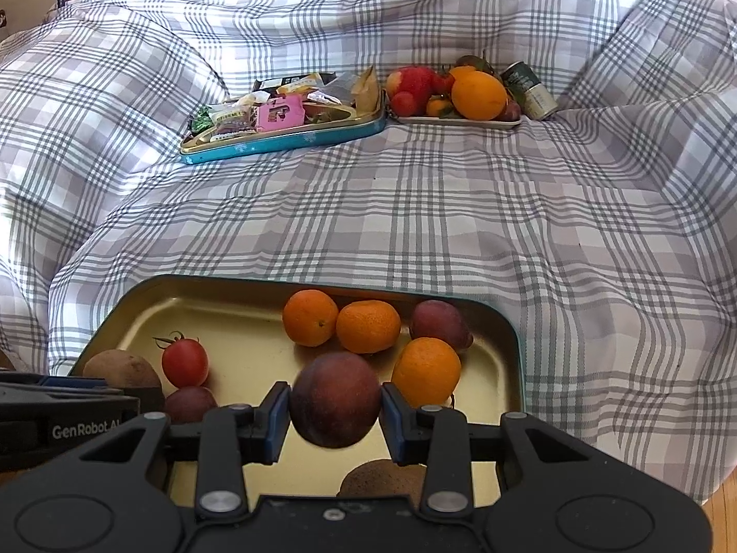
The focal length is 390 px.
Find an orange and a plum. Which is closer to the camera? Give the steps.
Orange: pixel (429, 368), depth: about 20.8 cm
Plum: pixel (336, 394), depth: about 12.2 cm
Depths: 12.2 < 20.8
Closer: plum
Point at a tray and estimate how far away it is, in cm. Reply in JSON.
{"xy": [233, 314], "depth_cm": 30.6}
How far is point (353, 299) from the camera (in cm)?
27.4
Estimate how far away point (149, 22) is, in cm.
51.8
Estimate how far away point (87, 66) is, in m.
0.434
